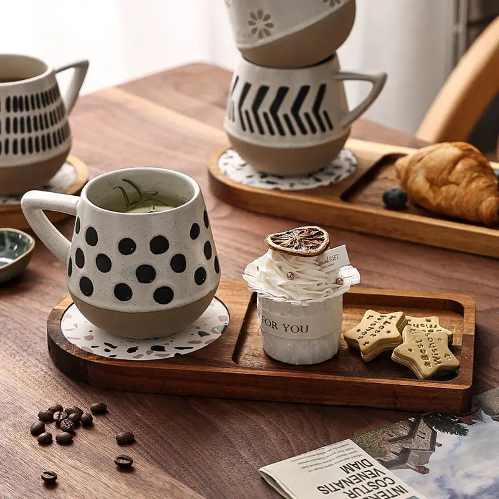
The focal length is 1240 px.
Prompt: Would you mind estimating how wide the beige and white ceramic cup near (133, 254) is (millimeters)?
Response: 113

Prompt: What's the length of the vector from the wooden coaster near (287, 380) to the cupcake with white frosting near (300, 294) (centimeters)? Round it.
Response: 6

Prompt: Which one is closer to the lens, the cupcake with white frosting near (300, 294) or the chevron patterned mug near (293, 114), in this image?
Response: cupcake with white frosting

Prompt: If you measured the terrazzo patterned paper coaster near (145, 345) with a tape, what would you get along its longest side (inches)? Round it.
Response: 4

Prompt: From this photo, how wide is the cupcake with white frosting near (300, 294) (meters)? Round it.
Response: 0.07

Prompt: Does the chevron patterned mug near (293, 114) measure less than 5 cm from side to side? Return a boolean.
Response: False

